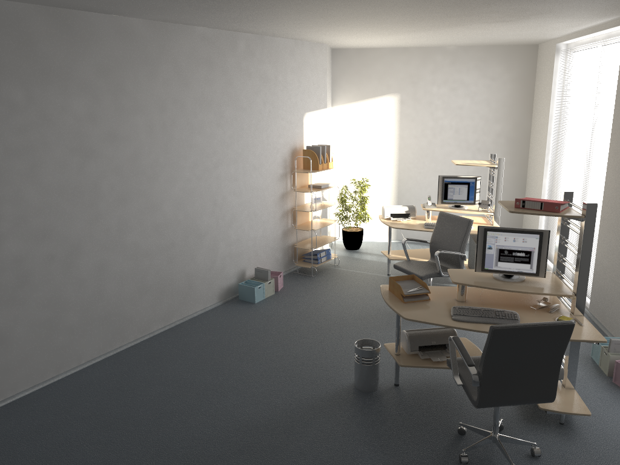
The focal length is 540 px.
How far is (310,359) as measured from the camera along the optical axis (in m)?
4.84

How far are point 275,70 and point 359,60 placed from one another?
210 centimetres

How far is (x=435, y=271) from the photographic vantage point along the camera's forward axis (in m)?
5.51

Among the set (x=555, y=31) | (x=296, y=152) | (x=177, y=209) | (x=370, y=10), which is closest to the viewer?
(x=370, y=10)

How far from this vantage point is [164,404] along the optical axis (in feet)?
13.7

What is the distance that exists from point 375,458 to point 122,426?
1.83m

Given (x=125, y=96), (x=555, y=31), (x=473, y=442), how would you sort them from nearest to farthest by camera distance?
(x=473, y=442) → (x=125, y=96) → (x=555, y=31)

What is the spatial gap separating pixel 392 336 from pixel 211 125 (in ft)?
9.47

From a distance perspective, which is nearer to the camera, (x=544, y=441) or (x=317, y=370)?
(x=544, y=441)

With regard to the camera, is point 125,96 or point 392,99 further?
point 392,99

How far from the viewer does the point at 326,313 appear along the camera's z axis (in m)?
5.86

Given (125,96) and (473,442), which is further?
(125,96)

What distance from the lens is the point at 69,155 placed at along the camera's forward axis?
14.4 feet

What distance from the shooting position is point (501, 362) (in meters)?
3.11

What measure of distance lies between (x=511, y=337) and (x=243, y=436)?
195 centimetres

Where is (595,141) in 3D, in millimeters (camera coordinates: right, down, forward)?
(3111, -986, 5850)

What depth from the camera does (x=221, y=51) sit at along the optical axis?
5.69 m

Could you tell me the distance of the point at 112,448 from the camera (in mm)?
3647

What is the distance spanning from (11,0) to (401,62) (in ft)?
18.2

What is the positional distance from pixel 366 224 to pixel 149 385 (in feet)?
16.5

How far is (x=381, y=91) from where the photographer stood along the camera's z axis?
8.17m

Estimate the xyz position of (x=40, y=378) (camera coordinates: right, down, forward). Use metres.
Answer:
(-2.23, 1.20, 4.43)

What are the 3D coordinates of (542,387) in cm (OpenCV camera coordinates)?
(139, 93, 322)
